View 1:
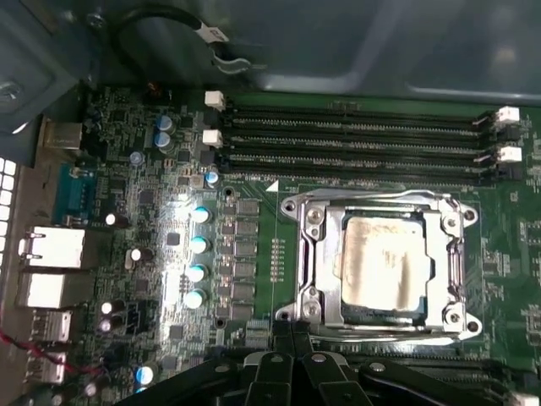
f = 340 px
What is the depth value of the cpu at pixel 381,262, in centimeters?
~16.3 cm.
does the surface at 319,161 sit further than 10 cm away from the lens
Yes.
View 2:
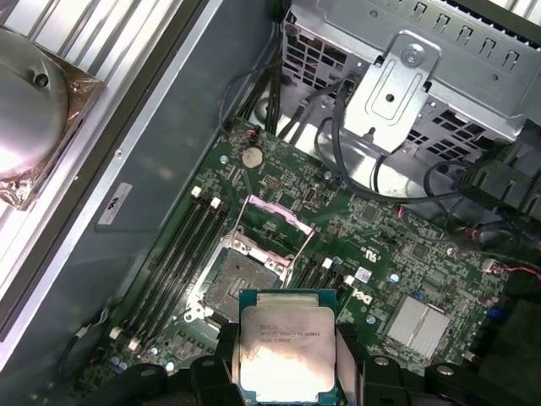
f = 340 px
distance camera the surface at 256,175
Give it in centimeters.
~32.3 cm.
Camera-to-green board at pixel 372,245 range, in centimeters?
~31.6 cm.
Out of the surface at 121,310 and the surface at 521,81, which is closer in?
The surface at 521,81.
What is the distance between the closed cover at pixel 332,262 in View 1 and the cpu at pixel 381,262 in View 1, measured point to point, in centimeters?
~2.4 cm.
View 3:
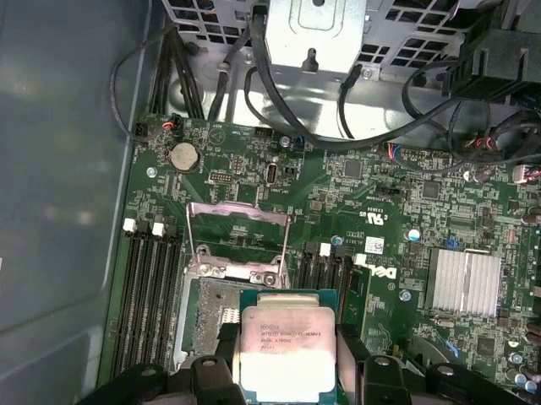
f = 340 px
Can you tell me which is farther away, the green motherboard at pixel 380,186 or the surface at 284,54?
The green motherboard at pixel 380,186.
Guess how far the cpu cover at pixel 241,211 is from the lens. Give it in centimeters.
~24.4 cm.
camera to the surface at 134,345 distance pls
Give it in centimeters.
~23.9 cm.
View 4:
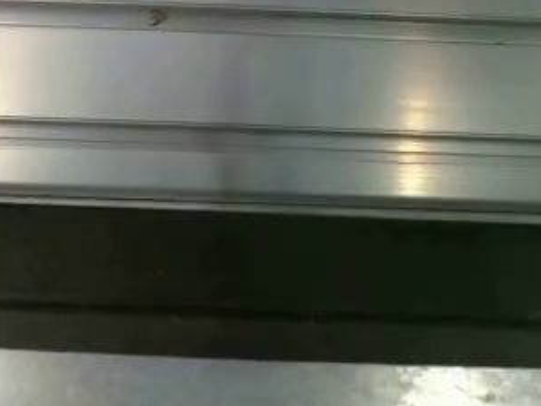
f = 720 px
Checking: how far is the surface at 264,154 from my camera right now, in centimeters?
~24.3 cm.
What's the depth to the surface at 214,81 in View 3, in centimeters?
~26.7 cm.
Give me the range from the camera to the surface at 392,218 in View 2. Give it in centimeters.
~31.7 cm.
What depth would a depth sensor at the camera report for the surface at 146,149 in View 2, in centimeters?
~19.7 cm.
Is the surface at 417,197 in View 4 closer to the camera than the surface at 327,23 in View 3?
No.
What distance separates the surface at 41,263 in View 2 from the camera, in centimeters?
~17.1 cm.
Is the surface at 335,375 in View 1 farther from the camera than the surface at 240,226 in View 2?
No.
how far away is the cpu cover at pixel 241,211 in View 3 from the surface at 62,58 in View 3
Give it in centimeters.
~13.9 cm.
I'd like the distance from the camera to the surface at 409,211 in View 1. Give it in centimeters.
~17.1 cm.
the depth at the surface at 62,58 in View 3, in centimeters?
~15.8 cm.
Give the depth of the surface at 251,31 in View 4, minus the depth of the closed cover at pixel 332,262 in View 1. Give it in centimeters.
7.9 cm.
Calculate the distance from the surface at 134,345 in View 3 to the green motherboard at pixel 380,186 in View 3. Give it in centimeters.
~21.2 cm.
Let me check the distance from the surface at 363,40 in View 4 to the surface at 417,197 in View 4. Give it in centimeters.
~5.6 cm.
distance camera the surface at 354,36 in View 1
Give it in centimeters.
~14.1 cm.
